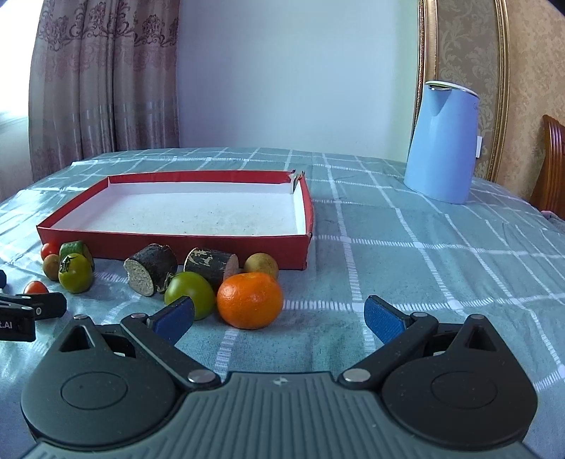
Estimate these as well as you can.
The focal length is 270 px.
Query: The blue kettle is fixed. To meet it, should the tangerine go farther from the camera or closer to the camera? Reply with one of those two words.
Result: farther
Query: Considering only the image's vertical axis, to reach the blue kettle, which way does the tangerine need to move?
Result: up
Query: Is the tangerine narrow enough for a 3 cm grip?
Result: No
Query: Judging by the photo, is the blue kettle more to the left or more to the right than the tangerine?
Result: right
